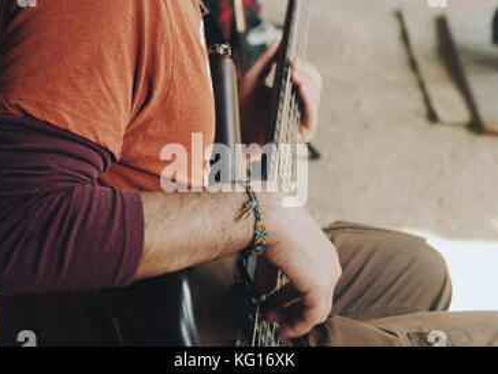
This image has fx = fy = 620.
The object referred to as the beaded bracelet is roughly 7.1 cm long.
